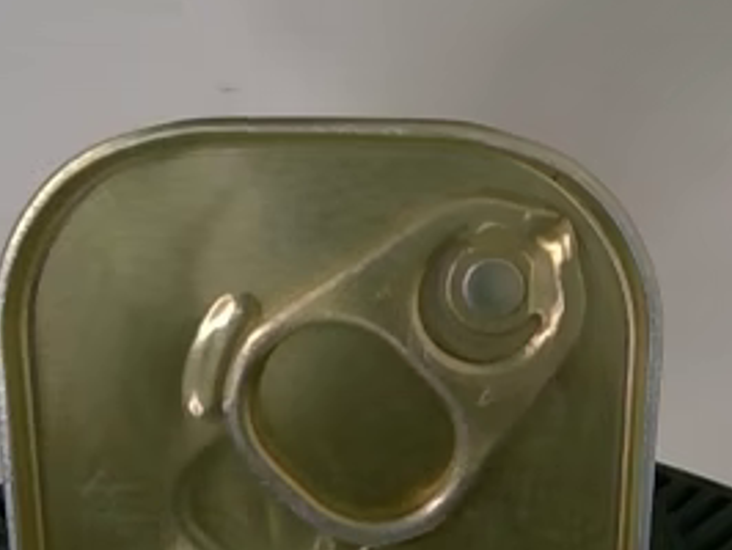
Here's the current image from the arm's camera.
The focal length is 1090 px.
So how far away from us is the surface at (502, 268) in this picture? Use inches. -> In this image, the depth of the surface at (502, 268) is roughly 3.5 in.
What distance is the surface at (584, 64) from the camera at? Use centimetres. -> The surface at (584, 64) sits 21.2 cm from the camera.
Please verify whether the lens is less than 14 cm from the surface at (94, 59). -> no
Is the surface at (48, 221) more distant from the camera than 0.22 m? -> no
